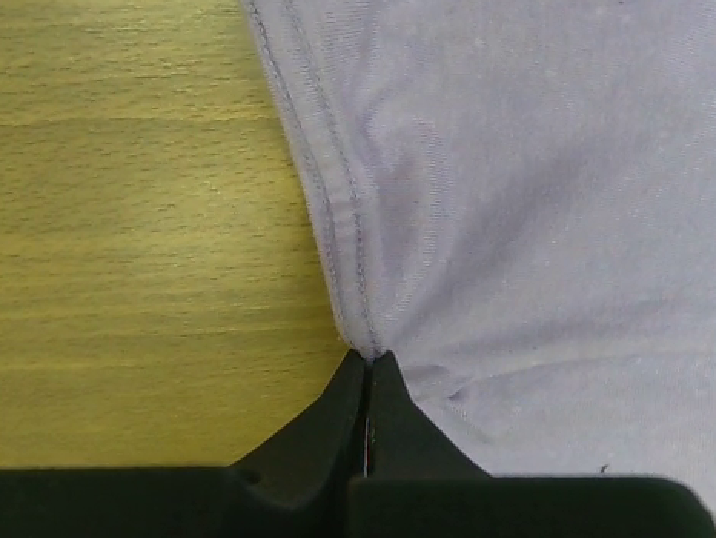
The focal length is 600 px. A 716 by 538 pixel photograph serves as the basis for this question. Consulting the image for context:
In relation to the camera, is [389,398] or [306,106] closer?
[389,398]

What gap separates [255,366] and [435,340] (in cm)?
5.1

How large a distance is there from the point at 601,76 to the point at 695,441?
118 millimetres

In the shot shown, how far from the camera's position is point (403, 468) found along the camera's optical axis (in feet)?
0.25

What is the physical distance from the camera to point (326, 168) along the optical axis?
141 mm

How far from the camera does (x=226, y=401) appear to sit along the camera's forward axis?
17.6 cm

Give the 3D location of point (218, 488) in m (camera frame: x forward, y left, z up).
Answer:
(0.035, 0.008, -0.013)

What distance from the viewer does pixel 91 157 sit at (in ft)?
0.48

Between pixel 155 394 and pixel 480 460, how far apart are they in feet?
0.32

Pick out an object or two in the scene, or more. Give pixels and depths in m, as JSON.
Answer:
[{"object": "shirt", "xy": [592, 220], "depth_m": 0.151}]

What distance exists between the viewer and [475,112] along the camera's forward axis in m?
0.14

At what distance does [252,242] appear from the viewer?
0.509 feet

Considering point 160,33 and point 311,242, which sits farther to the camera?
point 311,242

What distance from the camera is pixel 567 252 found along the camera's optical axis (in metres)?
0.15

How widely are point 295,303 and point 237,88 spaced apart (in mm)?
56

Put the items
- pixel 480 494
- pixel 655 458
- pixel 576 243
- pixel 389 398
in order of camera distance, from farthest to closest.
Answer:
pixel 655 458 > pixel 576 243 > pixel 389 398 > pixel 480 494

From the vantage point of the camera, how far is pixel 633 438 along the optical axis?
17.8 cm

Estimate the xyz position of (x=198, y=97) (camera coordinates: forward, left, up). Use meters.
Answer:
(0.140, 0.036, 0.039)
